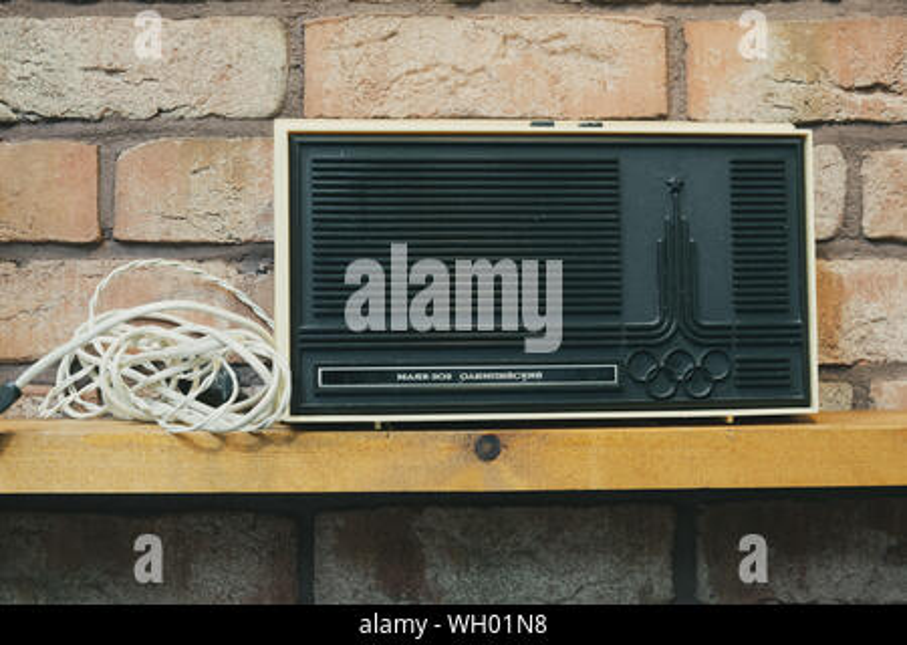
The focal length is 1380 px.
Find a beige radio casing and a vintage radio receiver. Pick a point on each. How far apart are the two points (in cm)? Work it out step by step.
Beige radio casing: at (541, 132), depth: about 79.8 cm
Vintage radio receiver: at (545, 271), depth: about 79.2 cm
Offset across the image: about 8.1 cm
Depth offset = 79.8 - 79.2 = 0.6 cm
Distance = sqrt(offset across the image^2 + depth offset^2) = sqrt(8.1^2 + 0.6^2) = 8.1 cm
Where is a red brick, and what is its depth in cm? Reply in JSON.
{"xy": [486, 67], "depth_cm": 93.6}
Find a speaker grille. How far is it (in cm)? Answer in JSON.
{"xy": [468, 220], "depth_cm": 79.1}
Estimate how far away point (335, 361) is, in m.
0.78
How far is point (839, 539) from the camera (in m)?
0.92
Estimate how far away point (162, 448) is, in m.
0.76
